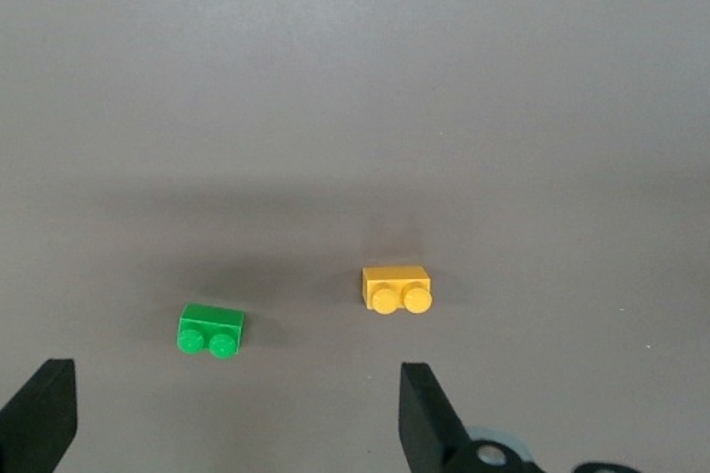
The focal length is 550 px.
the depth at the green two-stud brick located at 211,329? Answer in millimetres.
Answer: 547 millimetres
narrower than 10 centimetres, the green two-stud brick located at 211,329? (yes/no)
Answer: yes
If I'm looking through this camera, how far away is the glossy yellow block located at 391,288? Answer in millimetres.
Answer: 537 millimetres
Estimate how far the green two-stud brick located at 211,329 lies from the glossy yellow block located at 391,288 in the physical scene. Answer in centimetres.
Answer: 18.3 centimetres
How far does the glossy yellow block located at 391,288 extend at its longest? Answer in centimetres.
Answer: 6.4 centimetres
